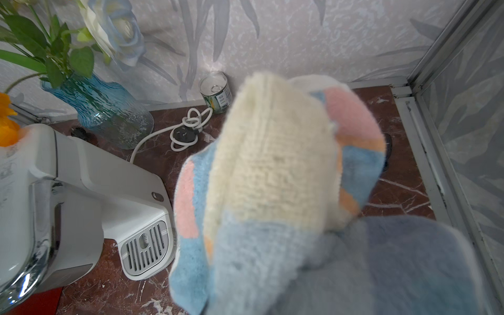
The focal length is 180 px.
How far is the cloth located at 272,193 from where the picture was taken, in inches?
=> 1.7 inches
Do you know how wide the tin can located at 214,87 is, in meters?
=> 0.067 meters
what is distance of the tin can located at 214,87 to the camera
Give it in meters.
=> 0.439 meters
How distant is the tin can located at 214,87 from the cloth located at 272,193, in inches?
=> 17.3 inches
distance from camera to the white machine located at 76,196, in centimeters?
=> 22.3 centimeters
